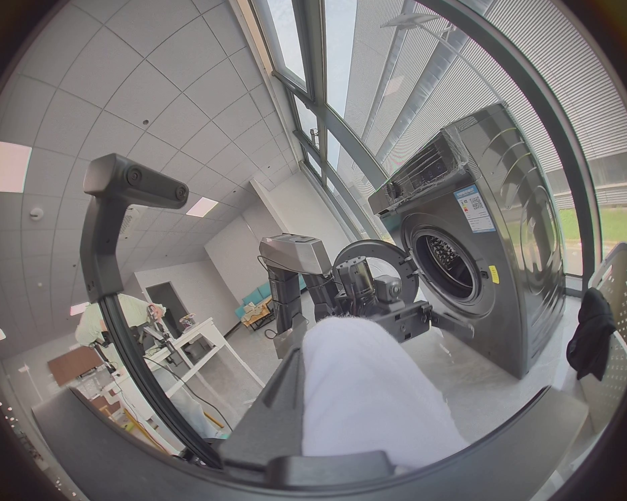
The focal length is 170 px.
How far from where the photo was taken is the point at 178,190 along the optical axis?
0.548 feet

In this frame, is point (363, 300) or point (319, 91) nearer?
point (363, 300)

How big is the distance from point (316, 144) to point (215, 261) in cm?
435.6

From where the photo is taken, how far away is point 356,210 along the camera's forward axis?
10.154ft

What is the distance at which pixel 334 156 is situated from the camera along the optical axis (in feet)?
8.790

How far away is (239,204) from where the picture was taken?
4.418 m

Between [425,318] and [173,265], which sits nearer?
[425,318]

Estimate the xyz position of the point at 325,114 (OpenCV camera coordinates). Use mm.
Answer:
(136, -1468, 1595)

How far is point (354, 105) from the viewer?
1217 millimetres

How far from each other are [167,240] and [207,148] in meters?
2.532

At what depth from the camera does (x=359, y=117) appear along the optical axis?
129.0 cm

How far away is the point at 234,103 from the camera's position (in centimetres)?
176.0

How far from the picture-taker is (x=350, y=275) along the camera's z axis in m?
0.289

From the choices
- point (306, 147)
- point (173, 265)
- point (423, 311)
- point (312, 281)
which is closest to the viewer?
point (423, 311)

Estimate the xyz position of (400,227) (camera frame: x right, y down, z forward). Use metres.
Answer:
(0.366, -0.096, 0.686)

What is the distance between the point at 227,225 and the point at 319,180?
118.58 inches

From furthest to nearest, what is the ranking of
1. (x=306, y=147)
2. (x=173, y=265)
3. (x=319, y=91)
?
(x=173, y=265) > (x=306, y=147) > (x=319, y=91)

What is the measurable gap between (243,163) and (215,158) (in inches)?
26.16

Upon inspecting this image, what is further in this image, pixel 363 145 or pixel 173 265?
pixel 173 265

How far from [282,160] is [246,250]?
2.695m

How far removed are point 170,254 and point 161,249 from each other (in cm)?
56.0

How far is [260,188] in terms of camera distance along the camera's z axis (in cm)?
386.5

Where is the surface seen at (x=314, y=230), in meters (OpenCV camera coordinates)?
(0.013, -0.550, 4.672)
